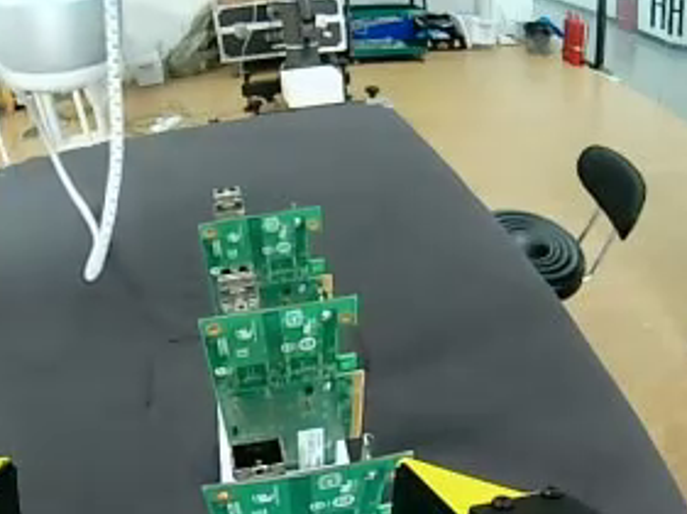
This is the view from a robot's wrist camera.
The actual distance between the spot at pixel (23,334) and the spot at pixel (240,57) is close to 3.18m.
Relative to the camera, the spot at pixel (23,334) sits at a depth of 0.40m.
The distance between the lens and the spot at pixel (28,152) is 2.75m.
